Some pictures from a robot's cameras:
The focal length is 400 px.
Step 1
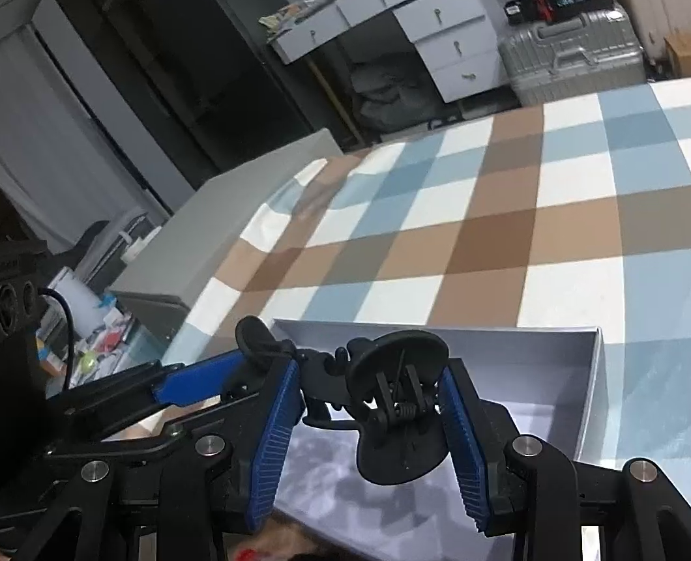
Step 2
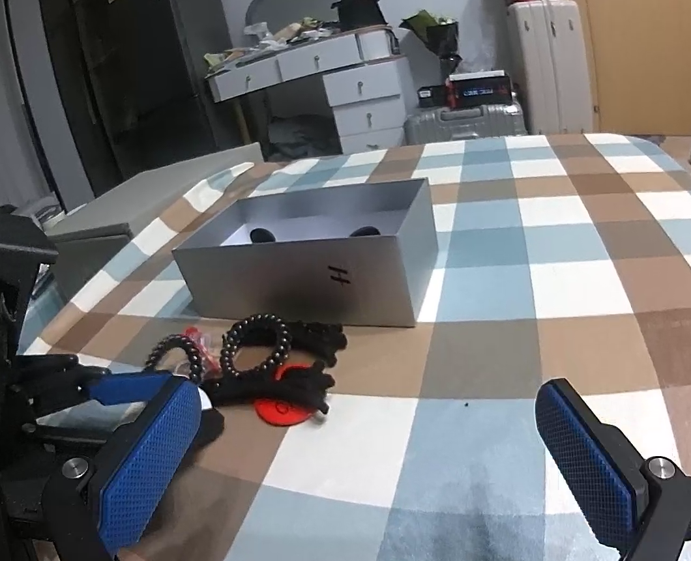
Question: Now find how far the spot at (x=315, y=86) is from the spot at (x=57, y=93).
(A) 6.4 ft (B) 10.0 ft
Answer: A

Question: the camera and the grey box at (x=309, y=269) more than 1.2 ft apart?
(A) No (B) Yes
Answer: A

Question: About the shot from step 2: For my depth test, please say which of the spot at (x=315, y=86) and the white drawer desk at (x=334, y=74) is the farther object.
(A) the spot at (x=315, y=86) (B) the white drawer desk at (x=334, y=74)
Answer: A

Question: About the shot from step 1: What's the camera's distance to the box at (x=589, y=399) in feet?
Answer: 0.3 ft

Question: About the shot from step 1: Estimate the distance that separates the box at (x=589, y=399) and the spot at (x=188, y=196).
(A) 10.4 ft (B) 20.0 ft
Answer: A

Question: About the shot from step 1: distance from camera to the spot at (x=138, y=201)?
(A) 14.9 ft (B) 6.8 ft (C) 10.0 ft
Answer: C

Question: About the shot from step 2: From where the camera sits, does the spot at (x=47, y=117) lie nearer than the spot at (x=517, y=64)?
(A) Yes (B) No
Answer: B

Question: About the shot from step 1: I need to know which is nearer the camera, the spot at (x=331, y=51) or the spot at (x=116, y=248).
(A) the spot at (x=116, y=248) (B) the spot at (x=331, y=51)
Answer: A

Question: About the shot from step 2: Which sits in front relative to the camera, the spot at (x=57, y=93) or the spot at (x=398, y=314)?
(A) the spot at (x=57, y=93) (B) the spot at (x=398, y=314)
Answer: B

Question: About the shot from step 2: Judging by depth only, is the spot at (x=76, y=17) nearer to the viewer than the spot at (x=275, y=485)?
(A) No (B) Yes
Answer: A

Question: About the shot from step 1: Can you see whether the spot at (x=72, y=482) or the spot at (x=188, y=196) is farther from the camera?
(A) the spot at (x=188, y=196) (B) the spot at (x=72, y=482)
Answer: A

